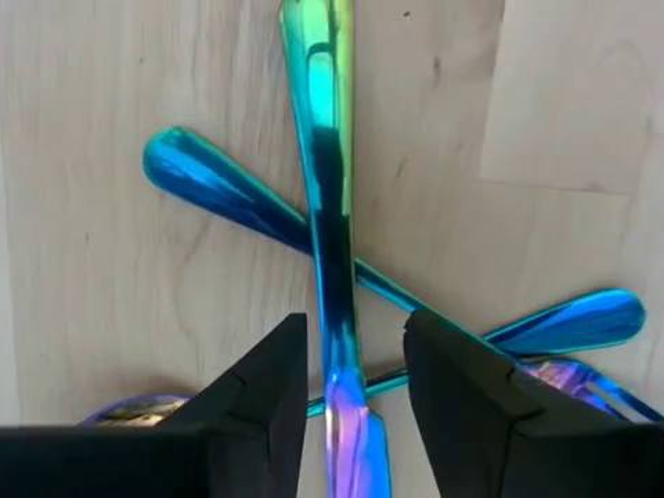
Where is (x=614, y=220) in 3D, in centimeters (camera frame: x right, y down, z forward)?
(8.6, -0.9, 14.1)

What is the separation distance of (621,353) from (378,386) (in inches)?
3.19

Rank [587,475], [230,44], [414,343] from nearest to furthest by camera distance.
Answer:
[587,475] < [414,343] < [230,44]

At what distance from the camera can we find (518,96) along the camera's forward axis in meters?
0.131

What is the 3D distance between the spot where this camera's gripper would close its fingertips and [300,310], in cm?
3.4

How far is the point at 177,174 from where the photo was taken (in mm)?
123

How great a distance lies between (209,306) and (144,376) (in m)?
0.033

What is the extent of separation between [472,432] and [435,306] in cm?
7.2

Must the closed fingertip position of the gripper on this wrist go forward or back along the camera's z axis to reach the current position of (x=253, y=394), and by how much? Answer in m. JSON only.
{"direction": "back", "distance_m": 0.043}

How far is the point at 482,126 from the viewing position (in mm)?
132

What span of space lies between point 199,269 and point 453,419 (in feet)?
0.288

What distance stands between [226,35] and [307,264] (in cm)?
7.0

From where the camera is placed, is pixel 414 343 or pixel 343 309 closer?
pixel 414 343

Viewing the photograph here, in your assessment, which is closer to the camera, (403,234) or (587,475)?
(587,475)

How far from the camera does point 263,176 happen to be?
0.433 feet

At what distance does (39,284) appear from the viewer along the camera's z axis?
135 mm

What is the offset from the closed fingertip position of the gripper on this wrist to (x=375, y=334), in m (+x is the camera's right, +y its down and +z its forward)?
(0.009, 0.007, 0.030)

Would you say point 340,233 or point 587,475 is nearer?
point 587,475

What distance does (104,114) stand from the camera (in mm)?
126

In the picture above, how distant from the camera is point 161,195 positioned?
0.432 ft

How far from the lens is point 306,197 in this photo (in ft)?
0.438

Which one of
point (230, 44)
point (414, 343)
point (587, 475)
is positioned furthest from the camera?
point (230, 44)

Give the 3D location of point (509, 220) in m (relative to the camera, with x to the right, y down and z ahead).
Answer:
(0.054, -0.009, 0.139)

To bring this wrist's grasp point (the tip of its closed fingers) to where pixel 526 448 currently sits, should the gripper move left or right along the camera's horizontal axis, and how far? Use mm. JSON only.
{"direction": "right", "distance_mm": 21}

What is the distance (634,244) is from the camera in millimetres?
143

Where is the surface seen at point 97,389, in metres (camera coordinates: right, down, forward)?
(-0.078, 0.047, 0.144)

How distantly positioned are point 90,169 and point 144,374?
0.067 m
